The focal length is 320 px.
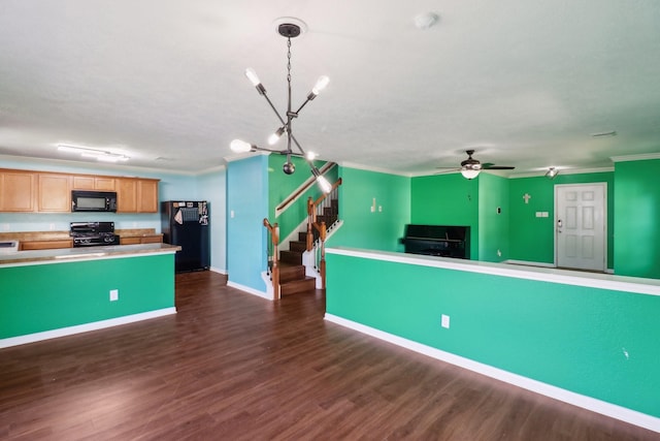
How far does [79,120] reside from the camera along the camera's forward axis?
3334 millimetres

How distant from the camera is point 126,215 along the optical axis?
22.2 ft

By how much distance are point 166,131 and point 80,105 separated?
0.99 meters

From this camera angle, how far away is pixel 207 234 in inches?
290

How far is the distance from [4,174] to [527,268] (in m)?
7.58

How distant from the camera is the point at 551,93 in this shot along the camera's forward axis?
2.61 meters

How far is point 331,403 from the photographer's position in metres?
2.34

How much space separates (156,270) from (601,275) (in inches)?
187

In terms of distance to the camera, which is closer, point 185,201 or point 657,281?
point 657,281

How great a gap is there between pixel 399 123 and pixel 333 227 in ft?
10.0

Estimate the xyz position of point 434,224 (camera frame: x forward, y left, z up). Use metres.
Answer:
(7.66, -2.54, -0.10)

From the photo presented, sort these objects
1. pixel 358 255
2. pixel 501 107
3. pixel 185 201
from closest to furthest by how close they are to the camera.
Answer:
pixel 501 107 → pixel 358 255 → pixel 185 201

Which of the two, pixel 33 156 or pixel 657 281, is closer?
pixel 657 281

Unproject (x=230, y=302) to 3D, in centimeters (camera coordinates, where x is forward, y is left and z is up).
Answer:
(495, 156, -127)

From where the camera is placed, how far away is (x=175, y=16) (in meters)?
1.59

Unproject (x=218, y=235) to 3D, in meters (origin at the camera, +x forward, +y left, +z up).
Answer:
(7.29, 2.58, -0.36)

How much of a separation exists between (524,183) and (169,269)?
8.10 m

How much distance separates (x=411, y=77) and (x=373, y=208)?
15.6 feet

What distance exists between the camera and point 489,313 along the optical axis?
2.75 metres

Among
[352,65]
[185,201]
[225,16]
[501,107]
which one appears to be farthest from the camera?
[185,201]

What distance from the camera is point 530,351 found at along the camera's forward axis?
255 cm

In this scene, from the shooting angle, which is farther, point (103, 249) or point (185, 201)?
point (185, 201)

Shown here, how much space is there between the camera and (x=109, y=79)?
2.33 metres
